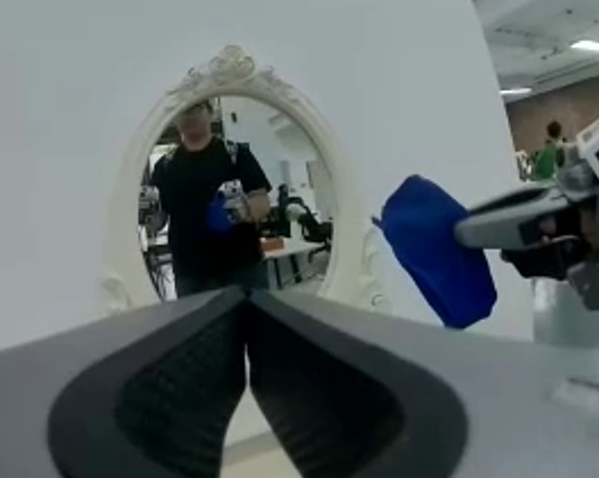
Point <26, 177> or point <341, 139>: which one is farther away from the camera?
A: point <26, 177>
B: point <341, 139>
B
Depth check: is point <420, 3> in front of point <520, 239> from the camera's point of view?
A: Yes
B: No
B
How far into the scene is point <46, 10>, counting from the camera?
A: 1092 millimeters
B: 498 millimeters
B
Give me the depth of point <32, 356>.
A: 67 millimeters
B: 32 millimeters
A
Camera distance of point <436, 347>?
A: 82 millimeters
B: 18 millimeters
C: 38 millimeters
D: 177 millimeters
A
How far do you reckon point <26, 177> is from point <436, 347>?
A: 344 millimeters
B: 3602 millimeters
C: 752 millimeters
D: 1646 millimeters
C
